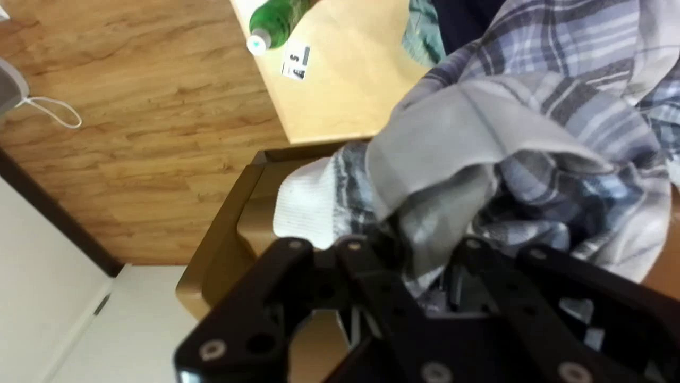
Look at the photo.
From where this photo was taken, how far away is point (425, 343)? Reply in plain English.
The depth of point (425, 343) is 7.6 centimetres.
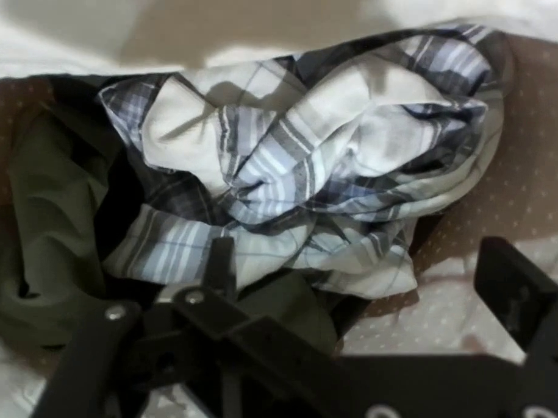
From where this photo was taken, how far away is point (490, 46)? Reply in plain English.
The depth of point (490, 46) is 28.5 centimetres.
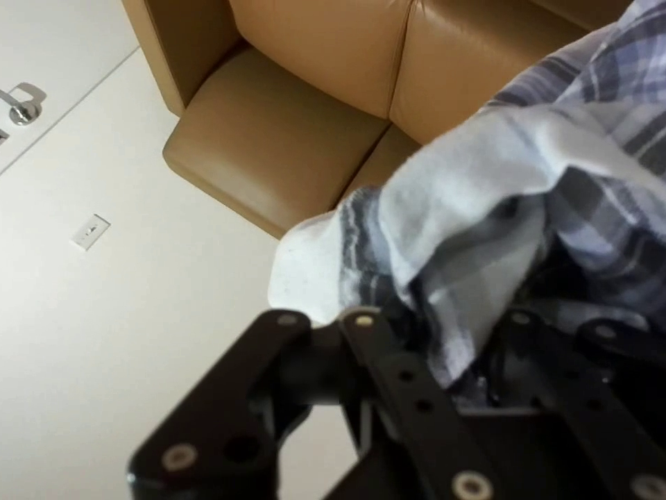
From where this photo was taken, how far away is point (7, 296)? Reply in plain English.
The depth of point (7, 296) is 151.5 centimetres.
